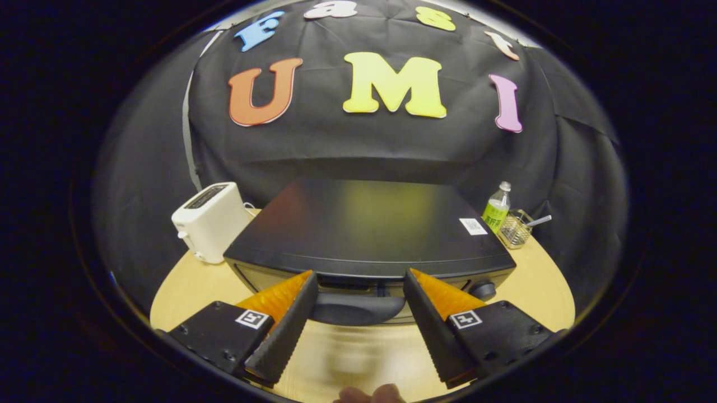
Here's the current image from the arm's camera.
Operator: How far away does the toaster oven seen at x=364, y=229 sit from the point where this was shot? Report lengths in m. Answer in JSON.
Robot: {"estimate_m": 0.193}
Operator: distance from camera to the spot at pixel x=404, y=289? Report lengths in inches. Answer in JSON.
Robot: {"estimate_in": 5.2}
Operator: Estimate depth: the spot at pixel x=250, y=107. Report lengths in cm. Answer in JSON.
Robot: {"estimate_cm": 45.2}
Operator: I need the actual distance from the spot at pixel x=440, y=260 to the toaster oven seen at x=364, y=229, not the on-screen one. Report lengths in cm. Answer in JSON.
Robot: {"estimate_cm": 8.7}
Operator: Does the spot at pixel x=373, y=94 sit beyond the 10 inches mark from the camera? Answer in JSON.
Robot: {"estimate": true}
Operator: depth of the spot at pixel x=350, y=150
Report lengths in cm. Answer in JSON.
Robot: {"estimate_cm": 55.7}
